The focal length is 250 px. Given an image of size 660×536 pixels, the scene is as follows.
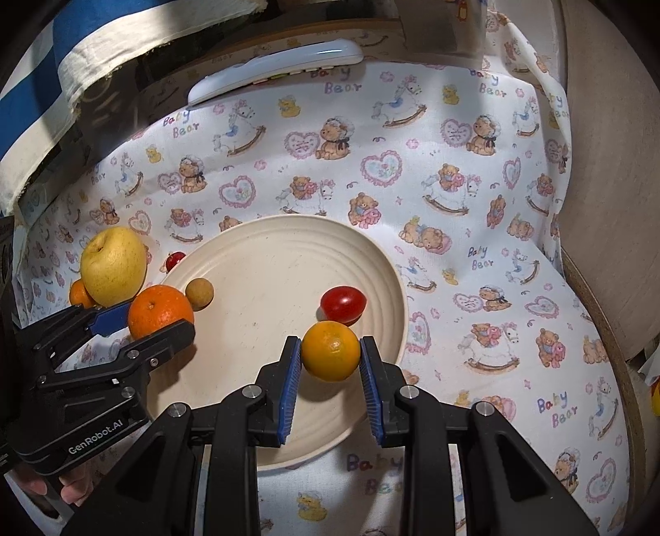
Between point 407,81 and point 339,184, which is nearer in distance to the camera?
point 407,81

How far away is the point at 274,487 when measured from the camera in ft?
0.331

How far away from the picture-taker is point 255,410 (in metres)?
0.069

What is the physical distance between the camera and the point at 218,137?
0.170 m

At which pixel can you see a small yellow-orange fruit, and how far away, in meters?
(330,351), 0.106 meters

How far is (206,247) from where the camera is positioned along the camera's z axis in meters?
0.209

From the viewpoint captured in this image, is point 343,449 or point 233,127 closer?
point 343,449

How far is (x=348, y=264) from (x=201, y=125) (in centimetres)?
16.8

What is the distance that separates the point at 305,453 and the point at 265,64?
231 millimetres

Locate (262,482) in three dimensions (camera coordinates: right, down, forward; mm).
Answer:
(-37, 113, 103)

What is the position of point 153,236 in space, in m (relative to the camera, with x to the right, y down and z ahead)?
(-0.203, -0.047, 0.238)

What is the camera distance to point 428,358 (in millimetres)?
147

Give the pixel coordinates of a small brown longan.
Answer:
(199, 292)

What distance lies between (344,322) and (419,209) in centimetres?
12.6

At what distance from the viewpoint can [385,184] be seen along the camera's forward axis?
0.209 metres

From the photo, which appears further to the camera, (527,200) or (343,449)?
(527,200)

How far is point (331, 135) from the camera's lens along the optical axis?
0.181m

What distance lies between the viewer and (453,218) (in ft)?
0.657

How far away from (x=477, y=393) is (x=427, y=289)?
9.3 centimetres

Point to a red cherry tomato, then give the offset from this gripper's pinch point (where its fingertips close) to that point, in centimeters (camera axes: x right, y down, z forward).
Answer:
(343,304), offset (0.7, -2.1, 2.2)
